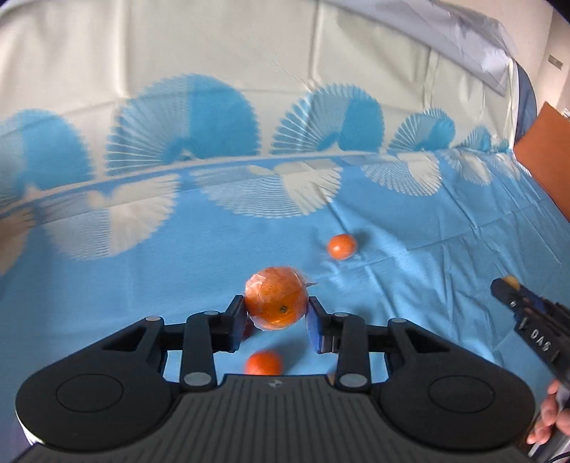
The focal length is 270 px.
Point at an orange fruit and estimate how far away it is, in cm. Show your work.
Position in the image: (276, 298)
Edge pixels: (268, 267), (283, 328)
Size in the image = sqrt((283 - 268)**2 + (328 - 267)**2) = 63 px
Actual size ~ 3.3 cm
Depth = focal length * actual size / size in the image = 270 * 3.3 / 63 = 14.1 cm
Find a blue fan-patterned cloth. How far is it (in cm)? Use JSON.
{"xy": [188, 209], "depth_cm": 37.9}
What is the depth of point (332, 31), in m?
0.35
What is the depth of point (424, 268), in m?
0.35
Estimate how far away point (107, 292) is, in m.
0.28
